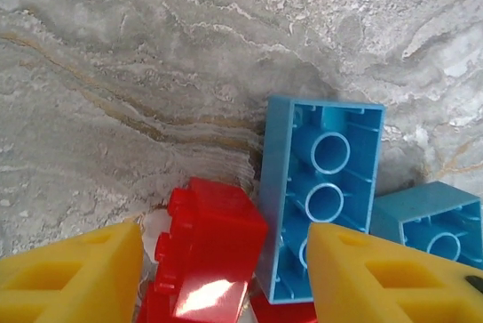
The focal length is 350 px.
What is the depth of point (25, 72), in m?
0.108
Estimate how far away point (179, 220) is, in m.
0.097
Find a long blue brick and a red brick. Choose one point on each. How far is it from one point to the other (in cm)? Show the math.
Long blue brick: pixel (321, 173), depth ≈ 11.1 cm
Red brick: pixel (210, 240), depth ≈ 9.4 cm
Difference in the image plane ≈ 3.8 cm
Depth difference = 11.1 - 9.4 = 1.7 cm
Distance = √(difference in the image plane² + depth difference²) = √(3.8² + 1.7²) = 4.2 cm
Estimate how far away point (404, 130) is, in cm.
13.5
